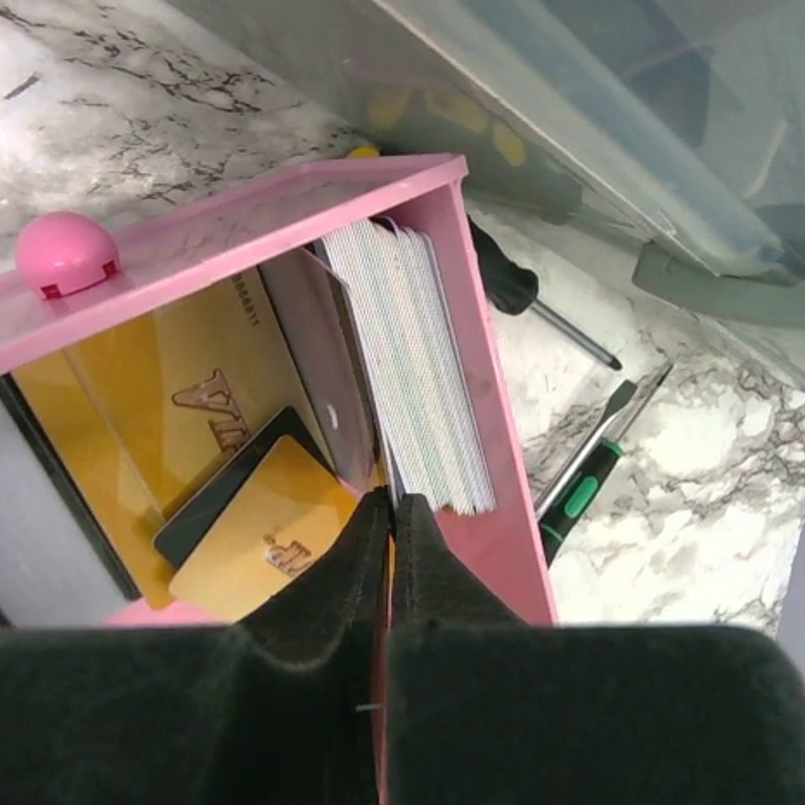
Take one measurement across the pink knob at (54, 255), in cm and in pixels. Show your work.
Physical span ≈ 1.7 cm
Edges: (18, 269), (109, 235)
Apparent span = sqrt((109 - 18)^2 + (269 - 235)^2) = 97 px
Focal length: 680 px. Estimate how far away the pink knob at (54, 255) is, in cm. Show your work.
Depth = focal length * physical span / apparent span = 680 * 1.7 / 97 = 11.9 cm
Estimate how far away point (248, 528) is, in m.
0.198
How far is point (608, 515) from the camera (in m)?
0.334
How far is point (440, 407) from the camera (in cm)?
16.0
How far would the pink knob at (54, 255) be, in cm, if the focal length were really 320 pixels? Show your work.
Depth = focal length * physical span / apparent span = 320 * 1.7 / 97 = 5.6 cm
